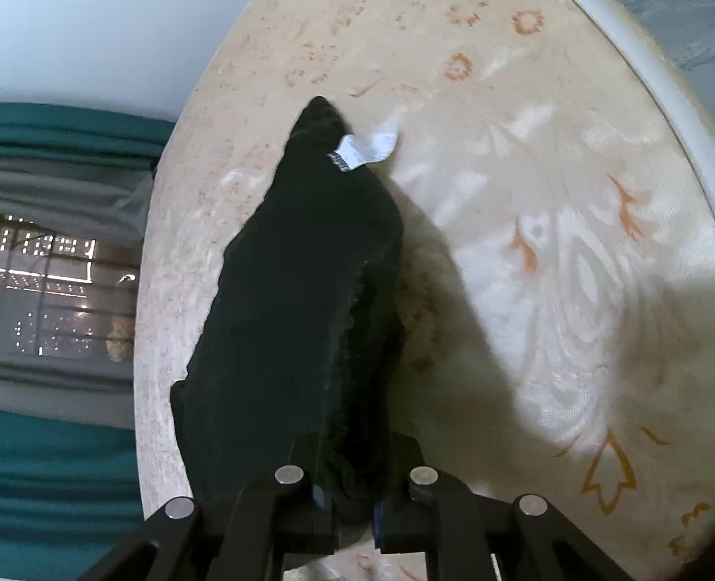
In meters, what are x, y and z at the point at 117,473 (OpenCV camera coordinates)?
(-0.885, 0.652, 0.942)

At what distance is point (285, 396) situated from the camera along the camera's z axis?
0.667 ft

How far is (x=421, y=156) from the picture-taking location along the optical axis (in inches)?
7.22

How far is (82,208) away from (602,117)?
5.158 feet

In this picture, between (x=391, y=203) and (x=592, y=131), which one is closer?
(x=592, y=131)

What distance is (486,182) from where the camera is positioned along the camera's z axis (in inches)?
5.90

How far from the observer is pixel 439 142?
0.175m

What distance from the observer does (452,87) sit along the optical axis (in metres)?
0.171

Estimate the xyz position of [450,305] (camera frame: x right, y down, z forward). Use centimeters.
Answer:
(4.2, 0.7, 15.8)

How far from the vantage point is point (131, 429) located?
103.4 centimetres

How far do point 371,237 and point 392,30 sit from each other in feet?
0.606

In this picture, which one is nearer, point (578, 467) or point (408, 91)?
point (578, 467)

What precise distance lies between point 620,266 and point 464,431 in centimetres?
9.4

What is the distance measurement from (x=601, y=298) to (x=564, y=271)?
1.9 centimetres

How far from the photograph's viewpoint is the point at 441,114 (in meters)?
0.175

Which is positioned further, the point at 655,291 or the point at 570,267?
the point at 570,267

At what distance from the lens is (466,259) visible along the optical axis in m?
0.154
